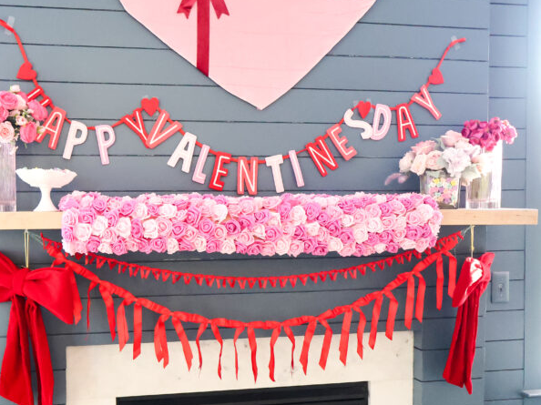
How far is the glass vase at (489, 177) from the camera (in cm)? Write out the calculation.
Edge pixels: (500, 140), (498, 208)
Physical size ≈ 22.6 cm
Size in pixels = √((500 - 498)² + (208 - 140)²) = 68 px
Focal length ≈ 660 px
Distance = focal length × physical size / size in pixels = 660 × 22.6 / 68 = 219.4 cm
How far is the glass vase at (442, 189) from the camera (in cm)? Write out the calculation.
Edge pixels: (420, 188), (460, 188)
Physical size ≈ 13.0 cm
Size in pixels = 460 - 420 = 40 px
Distance = focal length × physical size / size in pixels = 660 × 13.0 / 40 = 214.5 cm
